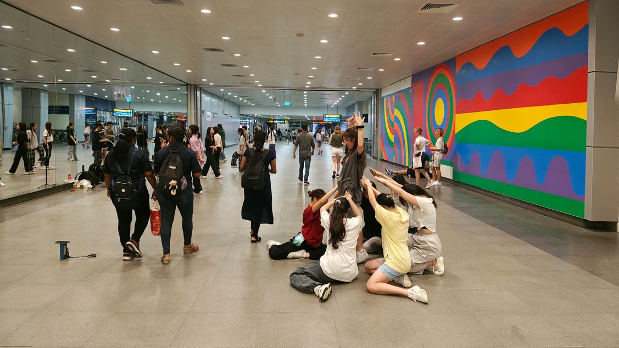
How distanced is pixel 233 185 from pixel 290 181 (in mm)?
1941

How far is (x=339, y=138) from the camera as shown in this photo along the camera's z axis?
13783 millimetres

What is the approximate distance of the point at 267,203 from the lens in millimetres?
5963

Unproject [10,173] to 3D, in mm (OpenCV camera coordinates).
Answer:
(-6215, -6, 8815)

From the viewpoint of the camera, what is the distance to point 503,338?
3.30 m

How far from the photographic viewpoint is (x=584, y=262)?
5365 millimetres

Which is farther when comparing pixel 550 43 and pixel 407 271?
pixel 550 43

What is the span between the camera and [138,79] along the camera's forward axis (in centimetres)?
1713

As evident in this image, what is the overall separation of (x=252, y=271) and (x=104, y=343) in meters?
1.91

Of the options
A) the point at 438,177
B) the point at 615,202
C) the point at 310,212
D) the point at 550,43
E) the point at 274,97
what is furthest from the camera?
the point at 274,97

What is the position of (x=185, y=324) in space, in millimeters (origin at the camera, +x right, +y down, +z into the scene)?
(-1012, 1229, 3467)

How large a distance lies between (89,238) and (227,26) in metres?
5.89

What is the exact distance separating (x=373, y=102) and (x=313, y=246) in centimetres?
2043

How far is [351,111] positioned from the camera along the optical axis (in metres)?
38.9

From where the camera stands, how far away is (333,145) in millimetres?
13798

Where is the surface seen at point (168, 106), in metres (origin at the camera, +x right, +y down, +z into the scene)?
(-7.16, -3.42, 21.63)

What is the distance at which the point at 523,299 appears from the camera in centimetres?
411

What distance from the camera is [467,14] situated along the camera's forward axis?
861 centimetres

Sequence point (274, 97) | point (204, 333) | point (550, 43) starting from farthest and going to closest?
point (274, 97)
point (550, 43)
point (204, 333)

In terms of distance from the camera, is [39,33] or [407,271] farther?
[39,33]

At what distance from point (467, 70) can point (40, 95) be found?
11.5m

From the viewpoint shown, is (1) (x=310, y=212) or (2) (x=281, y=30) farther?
(2) (x=281, y=30)

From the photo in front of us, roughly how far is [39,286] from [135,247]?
1.11 metres
